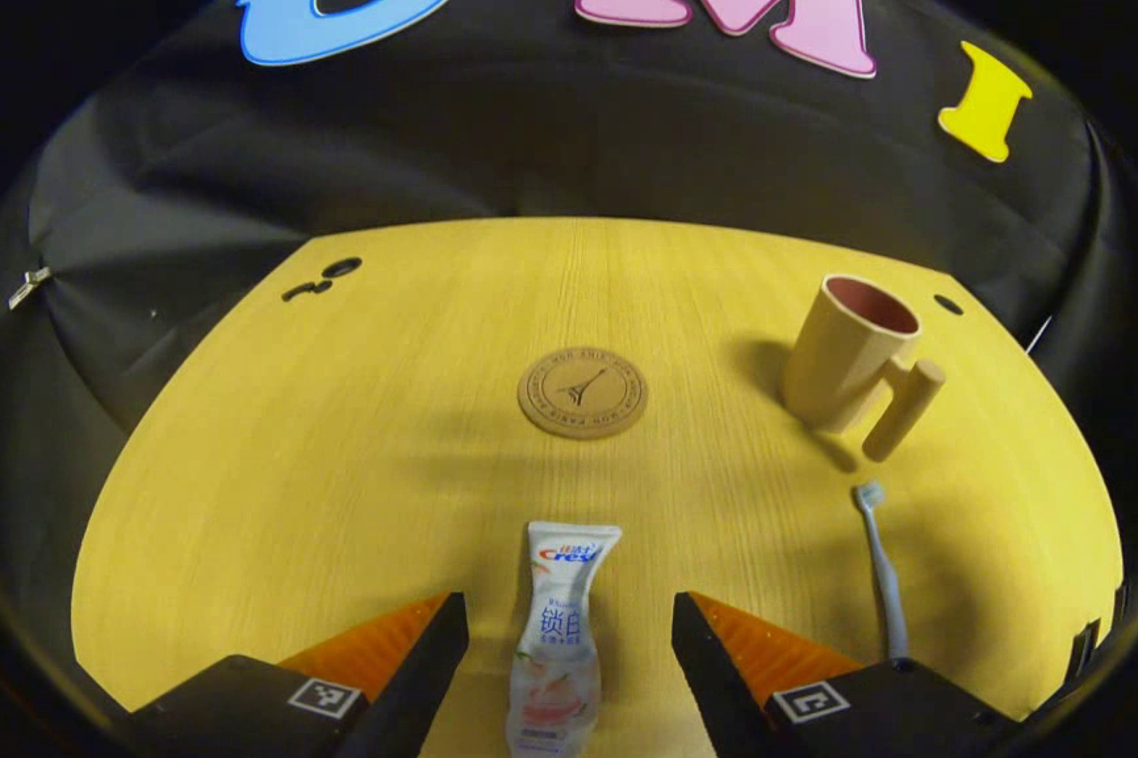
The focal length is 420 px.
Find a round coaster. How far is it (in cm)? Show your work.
Location: (580, 385)
Endpoints: (518, 392), (645, 392)
Span in the image = 645 - 518 = 127 px
True span ≈ 9.0 cm
Distance from the camera = focal length · true span / span in the image = 420 · 9.0 / 127 = 29.8 cm
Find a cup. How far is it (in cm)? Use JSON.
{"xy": [860, 330], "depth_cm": 20.8}
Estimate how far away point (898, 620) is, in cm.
16.8
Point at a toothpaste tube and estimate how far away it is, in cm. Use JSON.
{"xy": [556, 661], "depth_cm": 15.1}
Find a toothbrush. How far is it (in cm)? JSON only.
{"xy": [866, 494], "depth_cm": 23.1}
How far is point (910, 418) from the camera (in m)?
0.201
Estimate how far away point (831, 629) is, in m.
0.176
